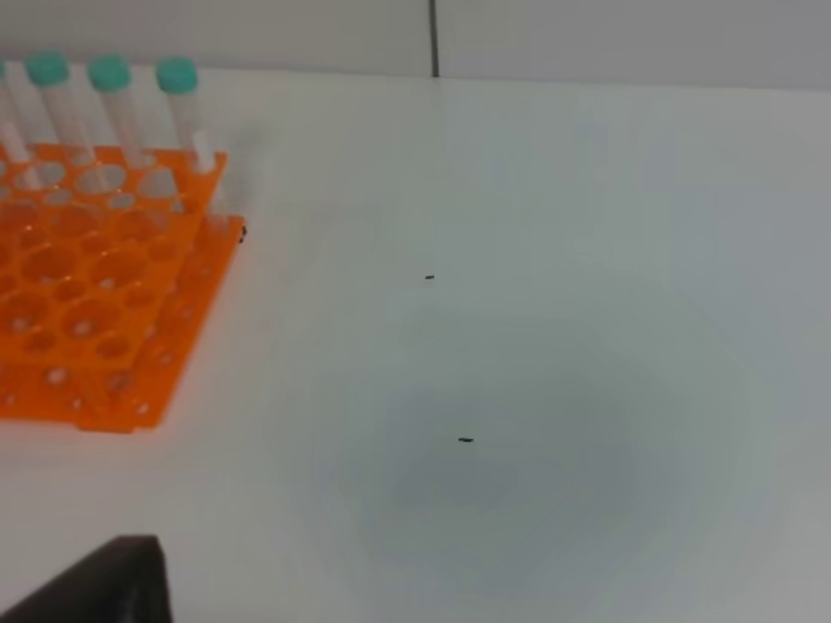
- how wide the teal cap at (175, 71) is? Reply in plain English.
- 2.0 cm or so.
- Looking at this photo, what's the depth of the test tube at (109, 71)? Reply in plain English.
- Roughly 49.6 cm.
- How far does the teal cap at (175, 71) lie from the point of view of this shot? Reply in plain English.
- About 49.2 cm.
